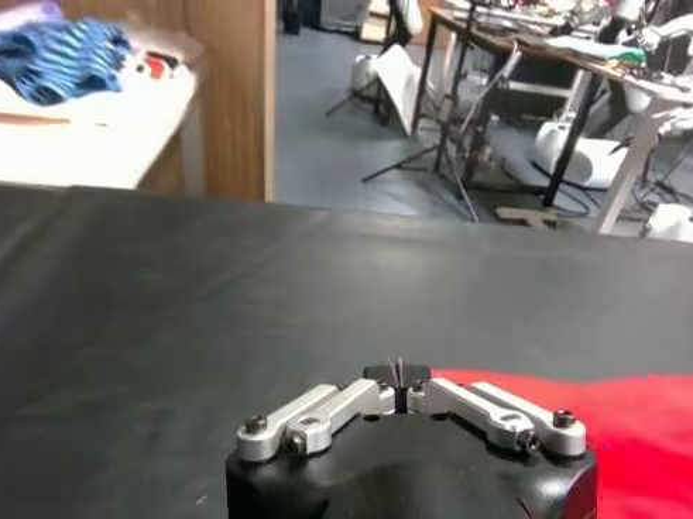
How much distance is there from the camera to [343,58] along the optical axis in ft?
15.134

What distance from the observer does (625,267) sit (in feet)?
1.483

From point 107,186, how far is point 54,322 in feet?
0.604

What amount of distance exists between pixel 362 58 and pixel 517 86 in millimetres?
1242

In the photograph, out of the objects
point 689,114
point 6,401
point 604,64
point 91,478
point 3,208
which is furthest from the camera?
point 689,114

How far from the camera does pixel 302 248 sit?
40.9 cm

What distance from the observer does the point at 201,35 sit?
1.000m

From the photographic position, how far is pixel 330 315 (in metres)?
0.346

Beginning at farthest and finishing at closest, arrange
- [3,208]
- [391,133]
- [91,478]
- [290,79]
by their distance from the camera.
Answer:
[290,79], [391,133], [3,208], [91,478]

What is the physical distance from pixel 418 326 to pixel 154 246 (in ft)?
0.732

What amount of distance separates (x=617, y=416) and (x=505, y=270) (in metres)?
0.170

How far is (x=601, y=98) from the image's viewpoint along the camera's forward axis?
8.896 feet

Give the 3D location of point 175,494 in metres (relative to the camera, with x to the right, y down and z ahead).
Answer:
(-0.082, 0.114, 0.229)

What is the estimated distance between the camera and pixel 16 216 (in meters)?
0.399

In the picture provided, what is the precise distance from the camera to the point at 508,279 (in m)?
0.409

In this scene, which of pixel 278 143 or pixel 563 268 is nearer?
pixel 563 268

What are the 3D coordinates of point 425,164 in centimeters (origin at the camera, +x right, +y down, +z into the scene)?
(46.3, -55.3, 267.2)

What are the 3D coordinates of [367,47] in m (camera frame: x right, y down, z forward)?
(0.246, -2.397, 5.227)

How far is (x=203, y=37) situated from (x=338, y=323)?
87.2cm

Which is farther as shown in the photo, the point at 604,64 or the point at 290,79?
the point at 290,79

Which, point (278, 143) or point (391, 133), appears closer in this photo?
point (278, 143)

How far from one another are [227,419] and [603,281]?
357 millimetres

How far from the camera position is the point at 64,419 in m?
0.256
